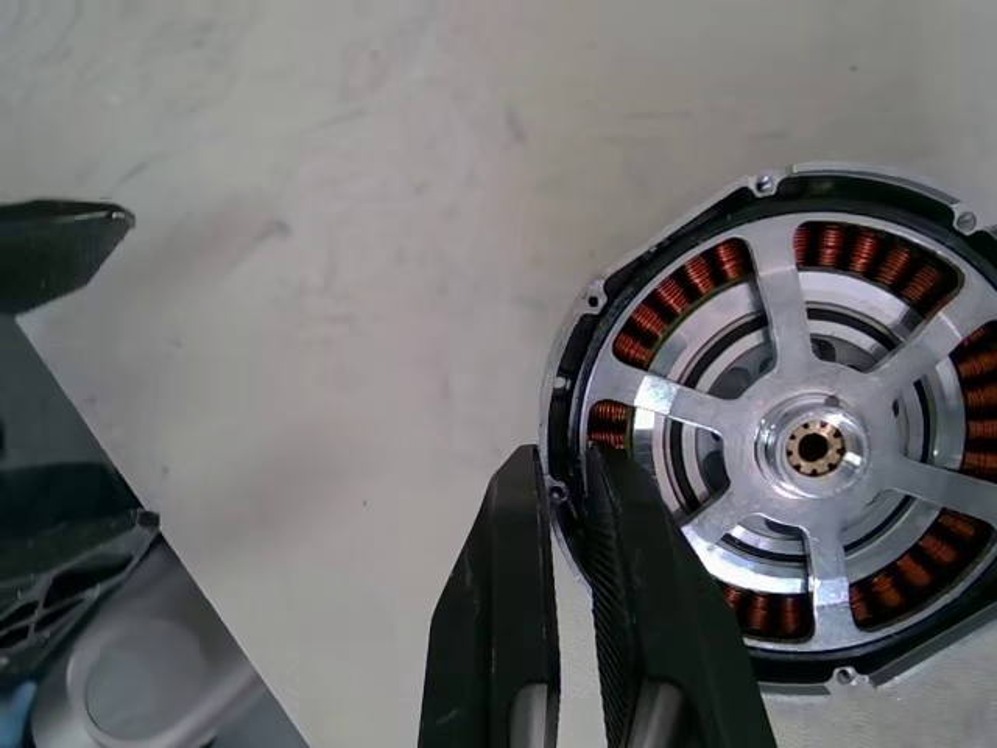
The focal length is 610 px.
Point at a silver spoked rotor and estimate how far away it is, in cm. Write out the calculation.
Pixel: (809, 454)
Endpoints: (678, 255), (976, 578)
Apparent size = sqrt((976 - 678)^2 + (578 - 255)^2) = 439 px
Actual size: about 6.5 cm
Distance from the camera = focal length * actual size / apparent size = 610 * 6.5 / 439 = 9.0 cm
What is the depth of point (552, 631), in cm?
6.3
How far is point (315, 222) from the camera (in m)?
0.176
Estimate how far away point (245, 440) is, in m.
0.173
